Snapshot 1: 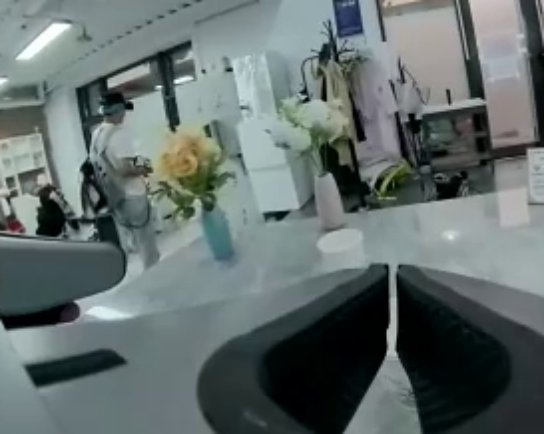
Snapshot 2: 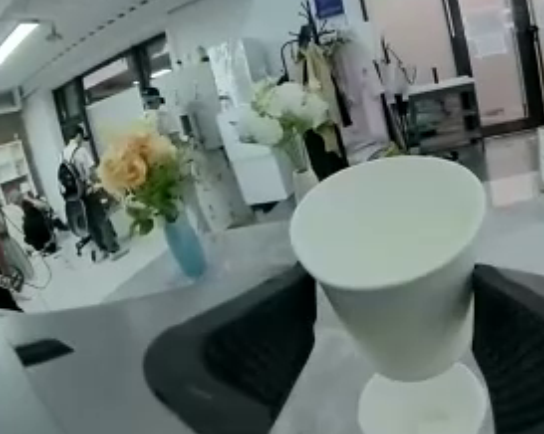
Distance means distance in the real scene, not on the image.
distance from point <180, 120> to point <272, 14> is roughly 1.52 metres
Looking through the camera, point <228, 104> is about 3.03 metres away.
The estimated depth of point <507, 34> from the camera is 2.07 metres.
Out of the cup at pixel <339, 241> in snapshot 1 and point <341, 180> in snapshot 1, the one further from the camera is point <341, 180> in snapshot 1.
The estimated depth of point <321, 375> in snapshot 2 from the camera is 0.32 metres.
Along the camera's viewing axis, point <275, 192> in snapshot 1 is 3.28 metres out.
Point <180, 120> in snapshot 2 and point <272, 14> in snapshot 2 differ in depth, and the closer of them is point <272, 14> in snapshot 2.
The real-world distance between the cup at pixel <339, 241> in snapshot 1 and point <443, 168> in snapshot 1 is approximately 3.02 metres.
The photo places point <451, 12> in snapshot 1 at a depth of 2.33 metres.
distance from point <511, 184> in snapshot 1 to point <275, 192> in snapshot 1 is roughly 2.36 metres
